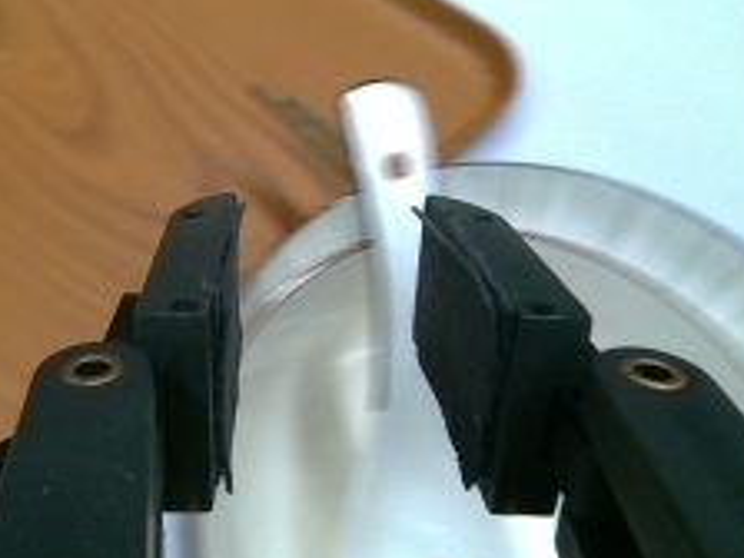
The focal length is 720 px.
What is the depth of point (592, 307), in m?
0.215
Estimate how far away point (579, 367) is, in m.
0.073
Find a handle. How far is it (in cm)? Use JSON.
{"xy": [383, 144], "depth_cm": 15.3}
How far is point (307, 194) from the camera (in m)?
0.253
